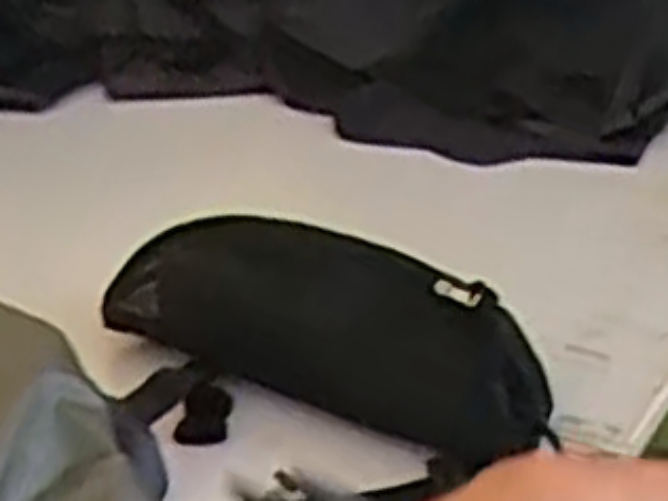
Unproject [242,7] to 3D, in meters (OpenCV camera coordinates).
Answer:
(-0.085, -0.223, 1.190)

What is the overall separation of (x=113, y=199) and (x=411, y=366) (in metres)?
0.580

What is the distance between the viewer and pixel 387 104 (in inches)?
45.14

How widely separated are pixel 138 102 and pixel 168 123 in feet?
0.106

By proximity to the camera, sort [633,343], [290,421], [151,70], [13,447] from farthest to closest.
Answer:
[151,70], [633,343], [290,421], [13,447]

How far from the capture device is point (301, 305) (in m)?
0.736

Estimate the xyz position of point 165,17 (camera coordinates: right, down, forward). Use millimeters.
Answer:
(-161, -221, 1233)

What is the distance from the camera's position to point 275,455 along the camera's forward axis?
696mm

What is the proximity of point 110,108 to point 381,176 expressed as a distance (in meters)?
0.266

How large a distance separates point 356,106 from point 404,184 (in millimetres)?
132

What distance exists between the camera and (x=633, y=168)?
103.2cm

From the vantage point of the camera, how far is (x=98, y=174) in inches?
47.90

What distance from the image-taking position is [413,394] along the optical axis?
72.9 cm

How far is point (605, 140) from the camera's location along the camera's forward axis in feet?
3.502

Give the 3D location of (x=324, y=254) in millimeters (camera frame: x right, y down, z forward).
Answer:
(-5, 3, 723)

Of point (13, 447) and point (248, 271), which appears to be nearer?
point (13, 447)

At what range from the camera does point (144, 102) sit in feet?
3.804

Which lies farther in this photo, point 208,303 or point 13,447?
point 208,303

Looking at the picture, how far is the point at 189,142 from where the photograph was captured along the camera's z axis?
117.6cm

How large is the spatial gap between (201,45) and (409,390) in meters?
0.605

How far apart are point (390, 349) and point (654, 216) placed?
0.986 feet

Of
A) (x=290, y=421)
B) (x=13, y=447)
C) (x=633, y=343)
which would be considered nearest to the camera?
(x=13, y=447)
